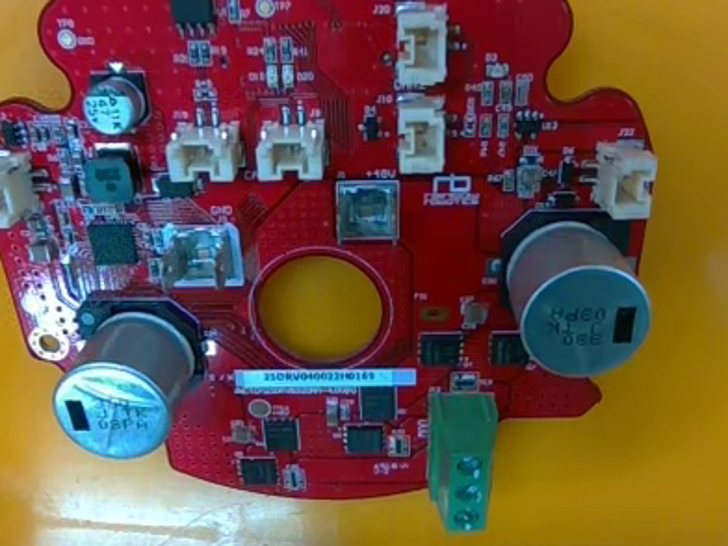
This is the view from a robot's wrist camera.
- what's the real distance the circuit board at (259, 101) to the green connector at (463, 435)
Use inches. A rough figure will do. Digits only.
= 2
